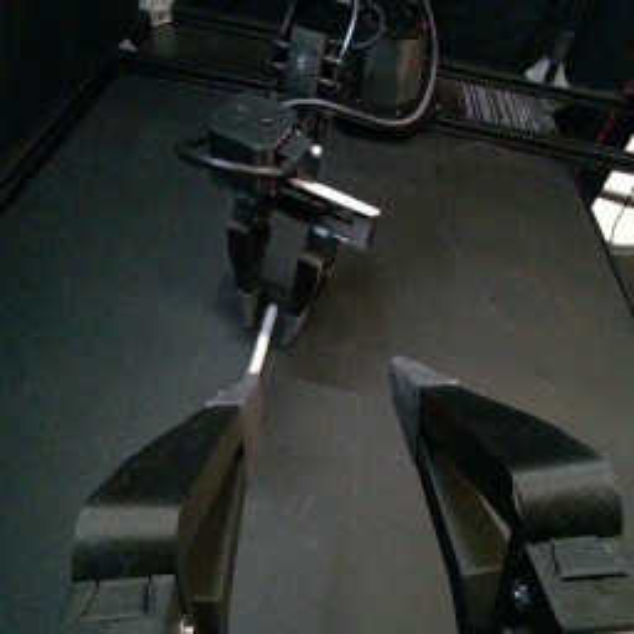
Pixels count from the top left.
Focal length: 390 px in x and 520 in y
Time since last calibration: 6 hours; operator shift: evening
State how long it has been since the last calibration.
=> 6 hours
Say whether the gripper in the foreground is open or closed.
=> The gripper in the foreground is open.
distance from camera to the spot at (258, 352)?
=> about 36.9 cm
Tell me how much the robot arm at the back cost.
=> I can't tell the robot arm's price from a photo.
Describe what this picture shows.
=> Two dark gripper fingers reach over a black work surface toward another black robot arm with cables and a two-fingered gripper.
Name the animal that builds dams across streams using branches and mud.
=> The beaver
